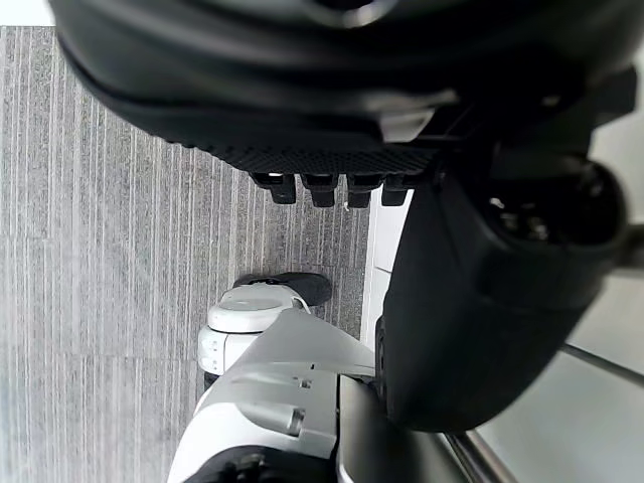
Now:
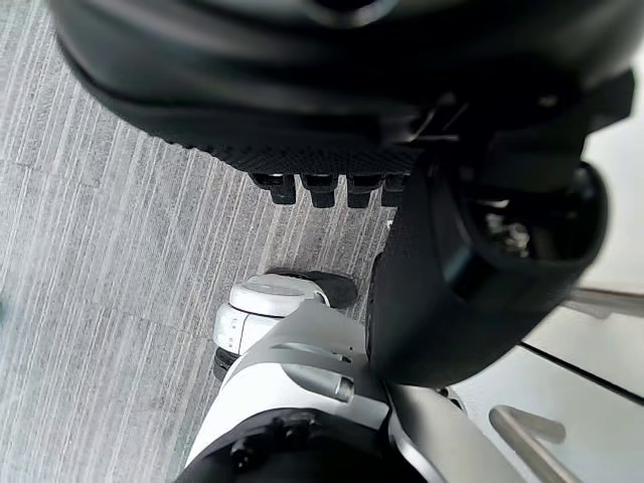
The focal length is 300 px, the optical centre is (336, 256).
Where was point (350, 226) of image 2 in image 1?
[309, 217]
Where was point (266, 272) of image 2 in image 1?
[237, 282]
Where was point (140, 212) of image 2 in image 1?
[95, 253]
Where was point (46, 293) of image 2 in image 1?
[24, 355]
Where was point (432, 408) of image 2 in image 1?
moved
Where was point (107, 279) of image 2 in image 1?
[80, 327]
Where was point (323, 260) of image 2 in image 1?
[290, 256]
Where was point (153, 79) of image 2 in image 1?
on the gripper
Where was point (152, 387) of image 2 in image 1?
[155, 421]
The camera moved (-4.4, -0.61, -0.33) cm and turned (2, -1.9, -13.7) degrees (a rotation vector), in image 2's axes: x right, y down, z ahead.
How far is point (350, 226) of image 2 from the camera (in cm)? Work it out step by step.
Match in image 1: (309, 217)
Lens distortion: small
Without the rotation = (309, 217) rotated by (-2, 1.9, 13.7) degrees = (328, 224)
Shift in x = 328 − 350 = -22 px
Pixels from centre = 328 − 336 = -8 px
Depth = (focal length × move right − pixels from centre × move ahead) ÷ shift = (300 × (-4.4) − (-8) × (-0.33)) ÷ (-22) = (-1320 − 2.64) ÷ (-22) = -1322.64 ÷ (-22) = 60.1 cm
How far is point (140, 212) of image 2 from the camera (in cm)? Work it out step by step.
Match in image 1: (95, 253)
Lens distortion: small
Without the rotation = (95, 253) rotated by (-2, 1.9, 13.7) degrees = (118, 209)
Shift in x = 118 − 140 = -22 px
Pixels from centre = 118 − 336 = -218 px
Depth = (focal length × move right − pixels from centre × move ahead) ÷ shift = (300 × (-4.4) − (-218) × (-0.33)) ÷ (-22) = (-1320 − 71.94) ÷ (-22) = -1391.94 ÷ (-22) = 63.3 cm
